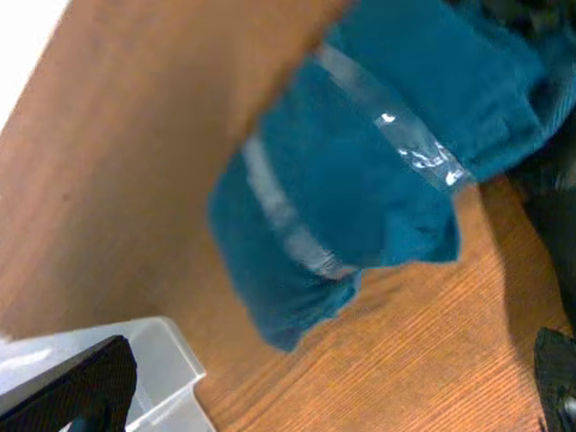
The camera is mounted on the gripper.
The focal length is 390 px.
In the gripper's forward direction, the gap from the tips to the folded teal garment at (377, 180) measures 11 cm.
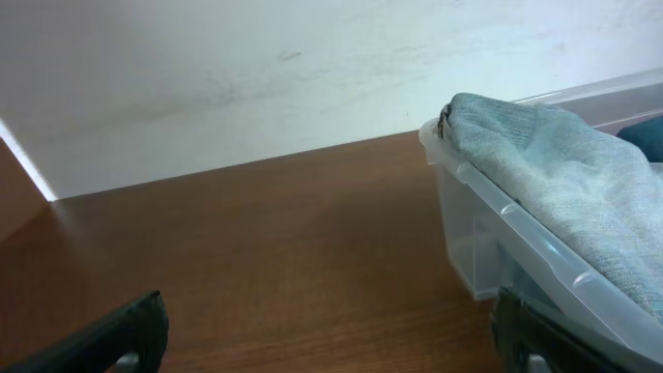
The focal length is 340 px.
In the gripper's forward direction, the gap from the tips to the light jeans at (560, 177) measures 10 cm.
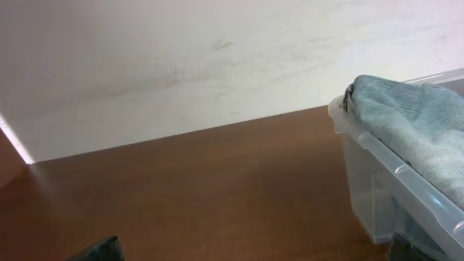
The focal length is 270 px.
In the gripper's forward direction, the gap from the tips to the light garment at (442, 135) measures 12 cm.
